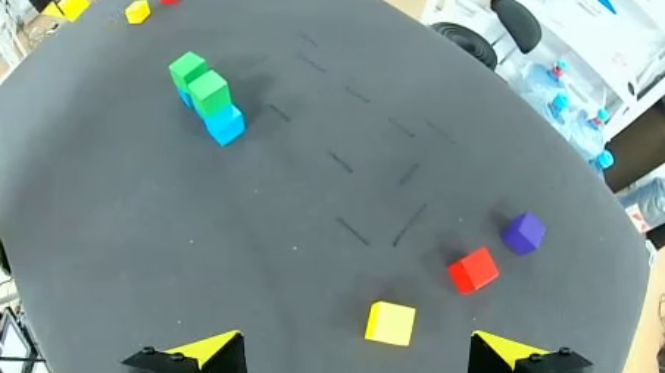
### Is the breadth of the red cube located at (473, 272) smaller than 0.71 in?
Nope

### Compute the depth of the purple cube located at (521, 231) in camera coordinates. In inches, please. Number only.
11.1

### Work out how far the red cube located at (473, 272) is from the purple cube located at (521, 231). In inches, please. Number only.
2.9

